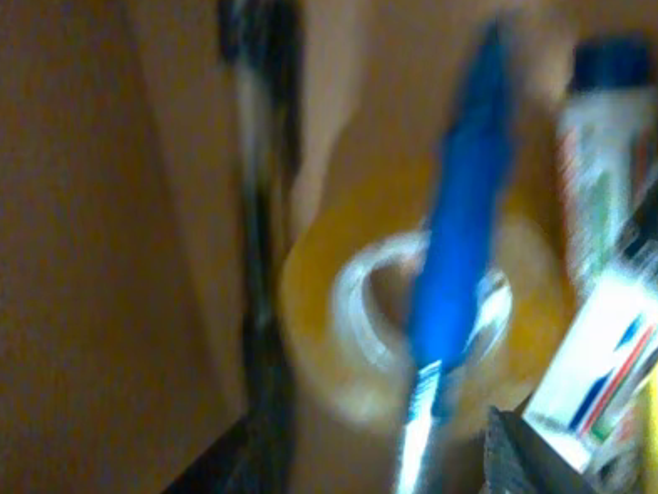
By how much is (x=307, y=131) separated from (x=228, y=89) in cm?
1.9

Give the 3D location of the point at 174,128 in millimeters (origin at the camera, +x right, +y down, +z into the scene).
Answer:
(-34, -26, 124)

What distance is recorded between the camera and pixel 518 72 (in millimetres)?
100

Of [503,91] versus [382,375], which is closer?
[503,91]

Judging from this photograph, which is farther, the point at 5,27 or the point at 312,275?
the point at 312,275

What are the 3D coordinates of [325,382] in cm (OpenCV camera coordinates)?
(0.0, 3.0, 12.2)

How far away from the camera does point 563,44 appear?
0.096m

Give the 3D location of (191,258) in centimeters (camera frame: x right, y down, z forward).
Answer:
(-3.2, 0.3, 13.4)

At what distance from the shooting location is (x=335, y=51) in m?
0.108

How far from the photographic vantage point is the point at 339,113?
11.2cm

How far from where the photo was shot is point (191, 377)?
13.7cm

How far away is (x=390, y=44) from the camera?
105 millimetres

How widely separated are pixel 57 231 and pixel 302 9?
62 mm

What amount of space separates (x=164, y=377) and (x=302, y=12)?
85 millimetres

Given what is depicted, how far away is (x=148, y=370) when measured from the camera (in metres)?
0.122

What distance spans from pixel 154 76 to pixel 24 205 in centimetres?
4.1

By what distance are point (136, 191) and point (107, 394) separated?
0.042 meters

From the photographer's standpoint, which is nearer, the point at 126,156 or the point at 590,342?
the point at 590,342

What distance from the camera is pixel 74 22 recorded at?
0.105m

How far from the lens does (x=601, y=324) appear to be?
8.8cm
